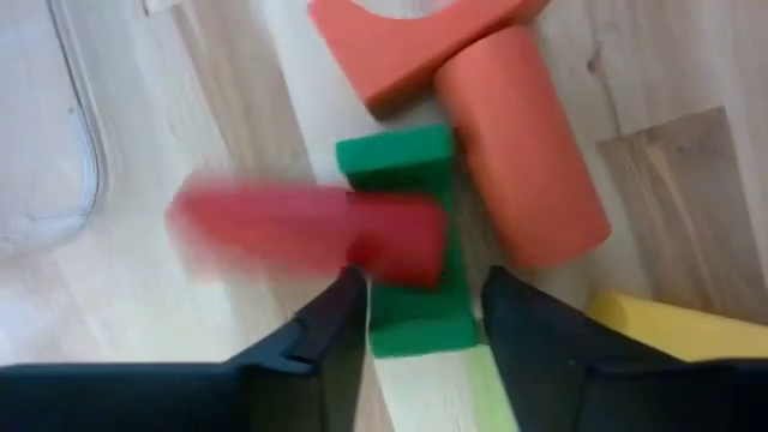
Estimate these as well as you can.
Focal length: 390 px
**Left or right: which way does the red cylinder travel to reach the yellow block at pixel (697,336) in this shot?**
Right.

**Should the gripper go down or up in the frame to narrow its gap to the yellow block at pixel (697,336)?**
Down.

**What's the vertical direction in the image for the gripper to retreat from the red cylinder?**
Down.

